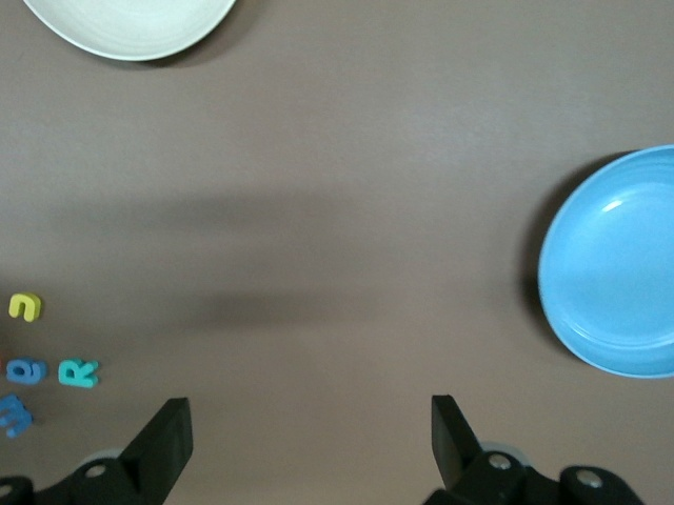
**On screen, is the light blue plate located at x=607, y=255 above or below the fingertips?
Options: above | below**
above

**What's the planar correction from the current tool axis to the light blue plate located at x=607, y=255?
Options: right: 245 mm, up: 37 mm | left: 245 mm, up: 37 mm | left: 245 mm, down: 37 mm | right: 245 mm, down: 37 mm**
right: 245 mm, up: 37 mm

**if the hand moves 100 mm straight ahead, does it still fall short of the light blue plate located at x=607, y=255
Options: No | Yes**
Yes

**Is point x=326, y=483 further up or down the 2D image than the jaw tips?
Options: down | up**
down

